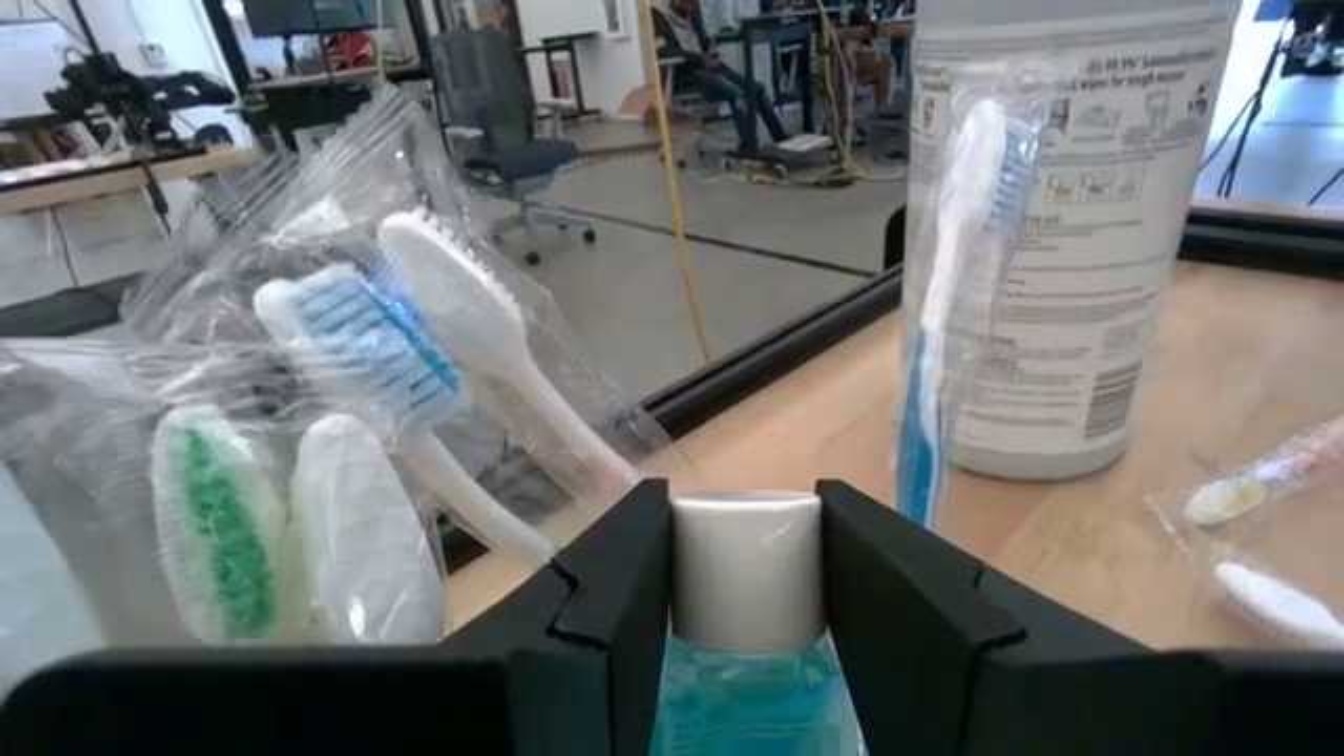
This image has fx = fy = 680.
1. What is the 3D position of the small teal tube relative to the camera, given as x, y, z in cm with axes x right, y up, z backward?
(1.0, -4.7, -10.3)
